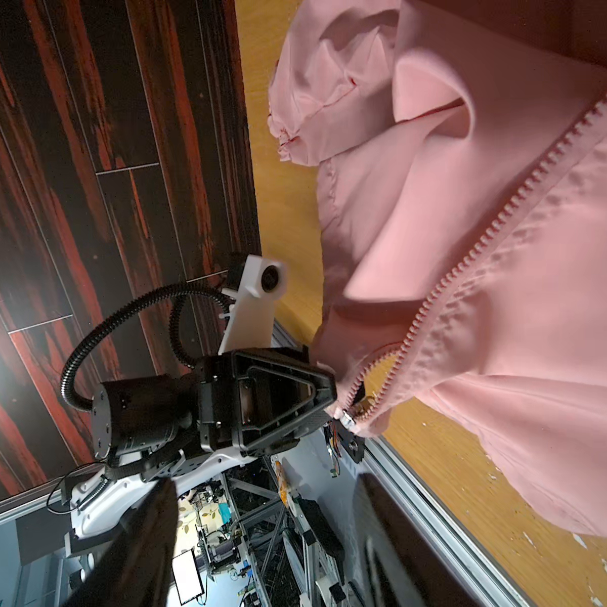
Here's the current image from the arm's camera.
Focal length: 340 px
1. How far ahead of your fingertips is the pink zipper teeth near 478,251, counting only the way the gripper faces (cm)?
6.4
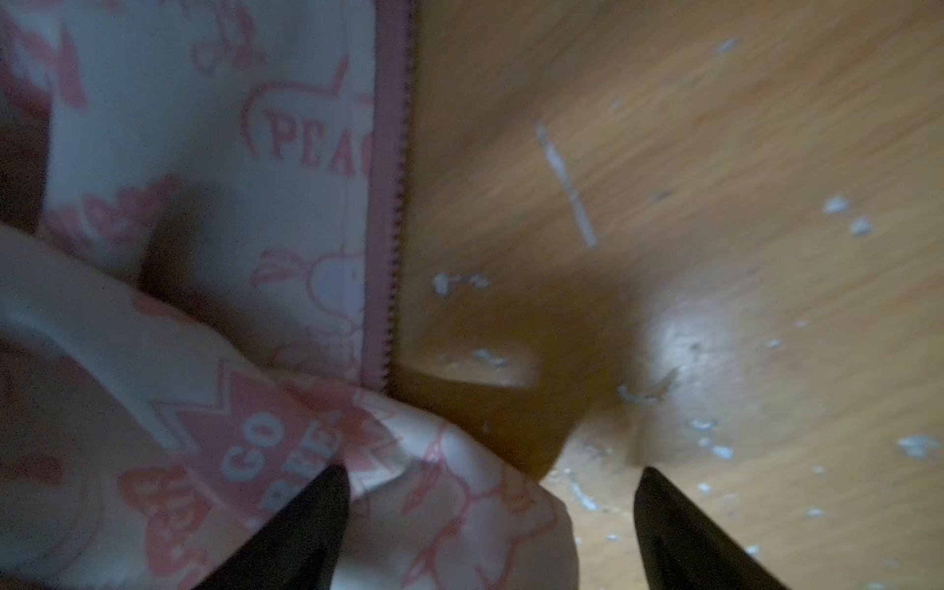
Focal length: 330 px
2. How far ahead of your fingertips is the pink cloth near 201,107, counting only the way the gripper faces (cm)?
2.7
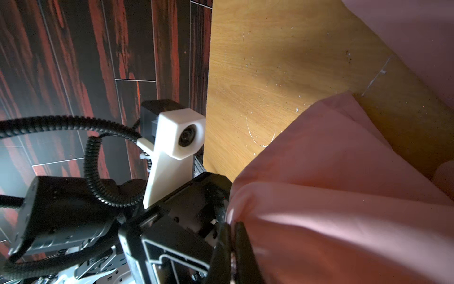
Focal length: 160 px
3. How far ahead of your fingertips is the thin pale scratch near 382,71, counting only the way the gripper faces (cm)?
13.0
